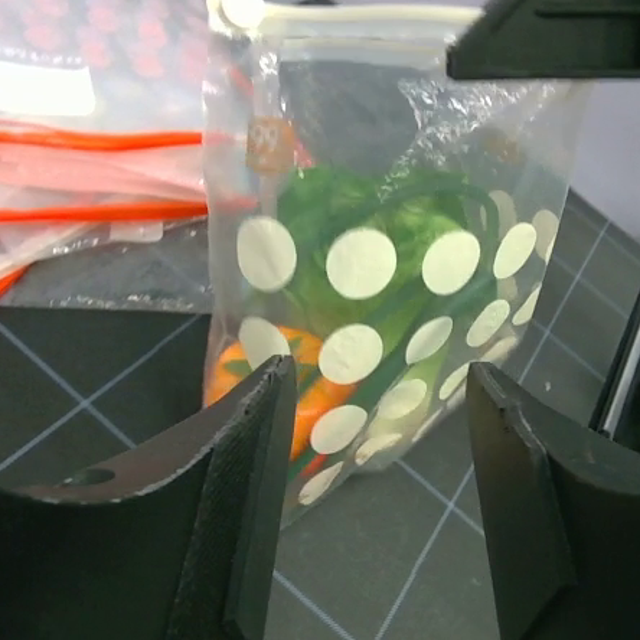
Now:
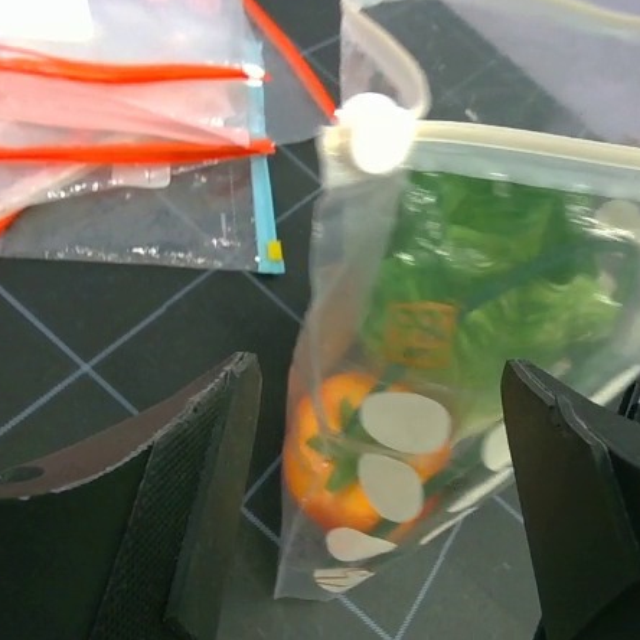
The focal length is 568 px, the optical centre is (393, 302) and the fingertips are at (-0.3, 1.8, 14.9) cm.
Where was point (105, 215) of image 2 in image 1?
[104, 267]
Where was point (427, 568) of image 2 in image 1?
[400, 583]
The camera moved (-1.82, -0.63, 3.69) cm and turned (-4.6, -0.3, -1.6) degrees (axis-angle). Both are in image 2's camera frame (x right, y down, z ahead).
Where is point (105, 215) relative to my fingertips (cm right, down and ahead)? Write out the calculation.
Same point in image 1: (104, 267)
Lens distortion: small
With the camera's turn undone = (104, 267) rotated by (4.6, 0.3, 1.6) degrees = (107, 213)
Parallax in x = 107 − 105 = 2 px, too small to triangulate
Depth by eye ≈ 33.6 cm
Right of the camera ≈ -17.2 cm
Down from the camera ≈ -5.2 cm
Offset = (right, down, depth) − fingertips = (-17.2, -5.2, 33.6) − (-0.3, 1.8, 14.9) = (-16.9, -7.0, 18.7) cm
Would closing now pinch that exact spot? no
